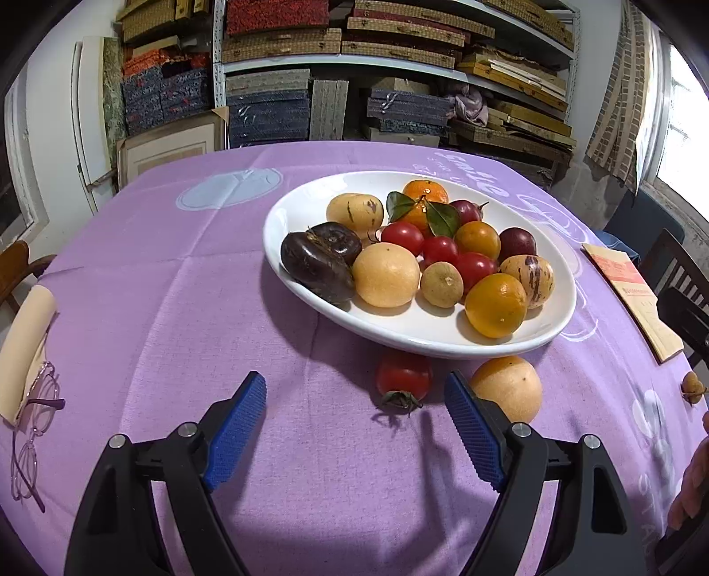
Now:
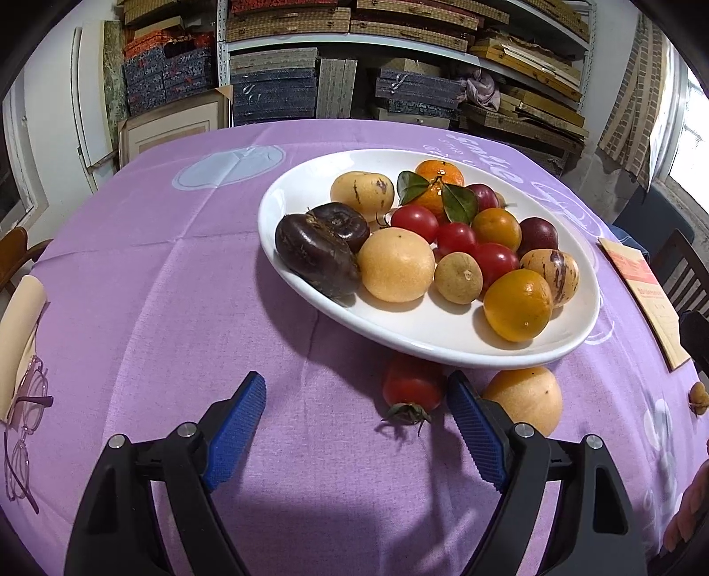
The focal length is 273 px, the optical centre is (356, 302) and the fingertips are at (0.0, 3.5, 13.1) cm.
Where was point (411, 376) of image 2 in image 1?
[401, 367]
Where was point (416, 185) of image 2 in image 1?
[403, 204]
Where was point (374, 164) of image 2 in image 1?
[366, 185]
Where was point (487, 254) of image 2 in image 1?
[468, 263]
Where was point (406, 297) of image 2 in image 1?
[395, 302]
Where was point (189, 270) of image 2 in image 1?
[199, 284]
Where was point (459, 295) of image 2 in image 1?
[442, 299]
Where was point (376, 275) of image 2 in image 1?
[368, 284]
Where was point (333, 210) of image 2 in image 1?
[329, 229]
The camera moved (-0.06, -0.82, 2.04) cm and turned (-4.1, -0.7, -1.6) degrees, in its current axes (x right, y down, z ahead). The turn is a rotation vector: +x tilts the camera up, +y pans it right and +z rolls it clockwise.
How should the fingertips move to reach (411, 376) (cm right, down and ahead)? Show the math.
In image 1: (401, 367)
Lens distortion: small
Corrected for the turn = (401, 367) rotated by (4.1, 0.7, 1.6) degrees = (402, 348)
Shift in y = 348 - 376 = -28 px
Pixels from centre = 348 - 302 = 46 px
Depth = (focal length · move down - pixels from centre · move ahead) / shift = (273 · (-0.82) - 46 · 2.04) / (-28) = (-223.86 - 93.84) / (-28) = -317.7 / (-28) = 11.3 cm
Right of the camera = (x - centre x) · depth / focal length = (411 - 356) · 11.3 / 273 = 2.3 cm
Down from the camera = (y - centre y) · depth / focal length = (376 - 302) · 11.3 / 273 = 3.1 cm
From the fingertips = (right, down, depth) - fingertips = (2.3, 3.1, 11.3) - (0.0, 3.5, 13.1) = (2.3, -0.4, -1.8) cm
Between the fingers? maybe
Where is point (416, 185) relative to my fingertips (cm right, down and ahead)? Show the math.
In image 1: (403, 204)
Lens distortion: small
Corrected for the turn = (403, 204) rotated by (4.1, 0.7, 1.6) degrees = (411, 183)
Shift in x = 411 - 416 = -5 px, too small to triangulate
Depth ≈ 17.7 cm
Right of the camera ≈ 4.2 cm
Down from the camera ≈ -8.3 cm
From the fingertips = (right, down, depth) - fingertips = (4.2, -8.3, 17.7) - (0.0, 3.5, 13.1) = (4.2, -11.8, 4.6) cm
Between the fingers? no
